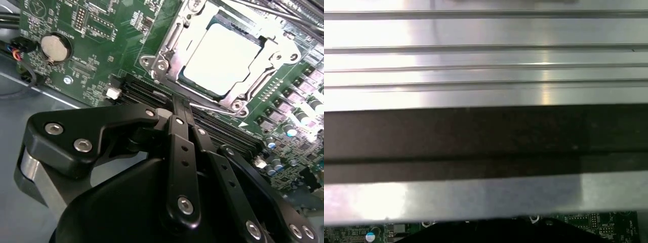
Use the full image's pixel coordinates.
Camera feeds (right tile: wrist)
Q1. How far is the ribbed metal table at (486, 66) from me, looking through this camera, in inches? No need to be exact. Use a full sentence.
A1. Along the camera's viewing axis, the ribbed metal table at (486, 66) is 8 in out.

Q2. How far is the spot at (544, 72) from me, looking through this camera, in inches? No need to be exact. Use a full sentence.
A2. Along the camera's viewing axis, the spot at (544, 72) is 8 in out.

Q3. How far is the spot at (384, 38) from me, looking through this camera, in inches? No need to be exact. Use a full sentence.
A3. Along the camera's viewing axis, the spot at (384, 38) is 8 in out.

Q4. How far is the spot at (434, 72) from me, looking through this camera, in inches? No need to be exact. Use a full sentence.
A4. Along the camera's viewing axis, the spot at (434, 72) is 8 in out.

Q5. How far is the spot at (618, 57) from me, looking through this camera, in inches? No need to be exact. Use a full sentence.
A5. Along the camera's viewing axis, the spot at (618, 57) is 8 in out.

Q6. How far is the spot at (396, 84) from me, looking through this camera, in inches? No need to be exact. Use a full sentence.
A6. Along the camera's viewing axis, the spot at (396, 84) is 8 in out.

